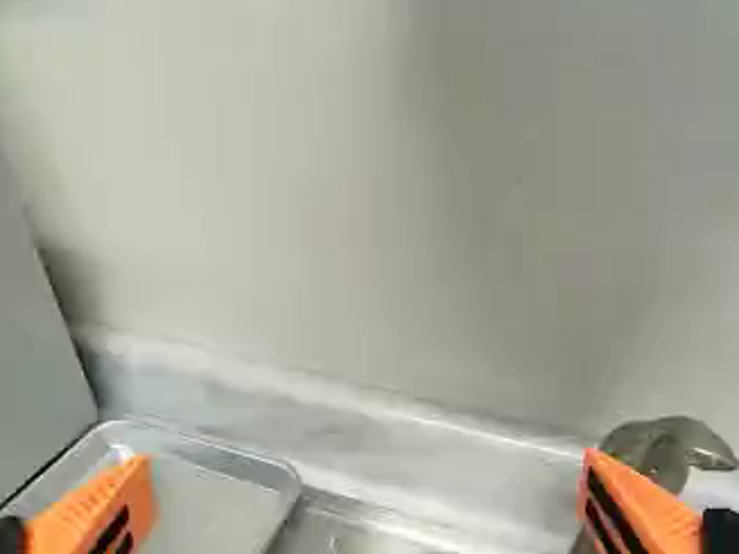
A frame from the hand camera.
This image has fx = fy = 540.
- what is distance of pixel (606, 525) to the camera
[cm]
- 15.3 cm.
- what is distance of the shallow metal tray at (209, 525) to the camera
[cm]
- 45.9 cm.
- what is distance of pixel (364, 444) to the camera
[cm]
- 48.0 cm.
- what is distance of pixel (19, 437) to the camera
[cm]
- 45.7 cm.
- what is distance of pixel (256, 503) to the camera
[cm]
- 47.7 cm.
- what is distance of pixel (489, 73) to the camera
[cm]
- 34.7 cm.
